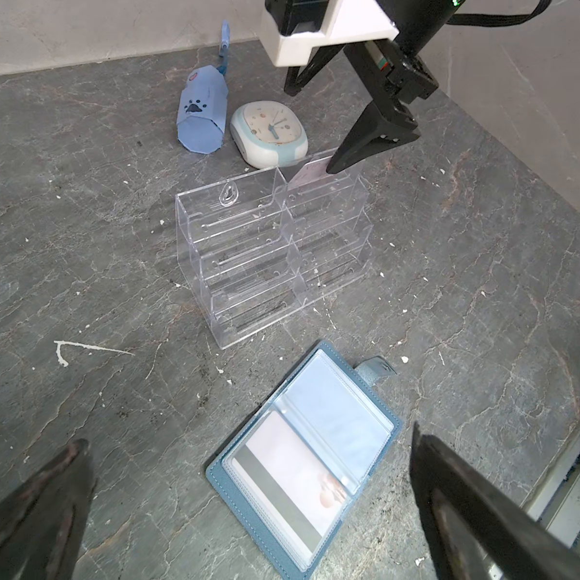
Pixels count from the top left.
Q: In the camera image, which side of the hand is the small clock on: right or left?
A: Right
Q: As seen in the frame, on which horizontal side of the fingertips is the blue card holder near [290, 474]?
A: Right
Q: With the camera as the reference point, is the blue card holder near [290, 474] closer or farther than the small clock?
A: Closer
Q: If the small clock were slid to the blue card holder near [290, 474], which way would it move in the image, down or up?
A: Down
